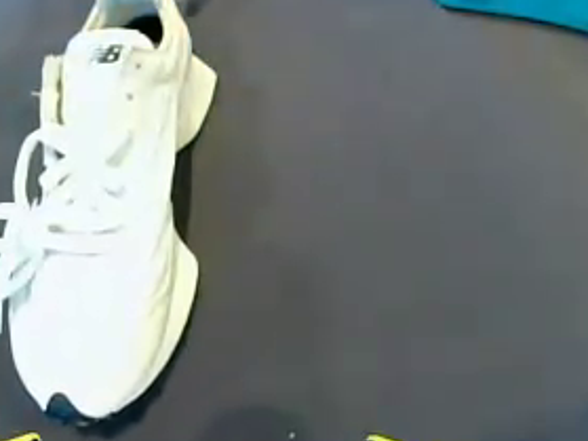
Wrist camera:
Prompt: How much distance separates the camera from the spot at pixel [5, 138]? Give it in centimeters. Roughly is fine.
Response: 32 centimeters

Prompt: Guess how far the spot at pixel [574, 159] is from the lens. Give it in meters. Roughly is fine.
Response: 0.35 meters

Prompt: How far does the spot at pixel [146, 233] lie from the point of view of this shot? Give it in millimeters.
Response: 212 millimeters

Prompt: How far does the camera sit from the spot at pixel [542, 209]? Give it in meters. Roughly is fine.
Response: 0.32 meters

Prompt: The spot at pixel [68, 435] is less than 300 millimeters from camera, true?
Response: Yes

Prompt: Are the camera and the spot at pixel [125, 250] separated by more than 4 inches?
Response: Yes

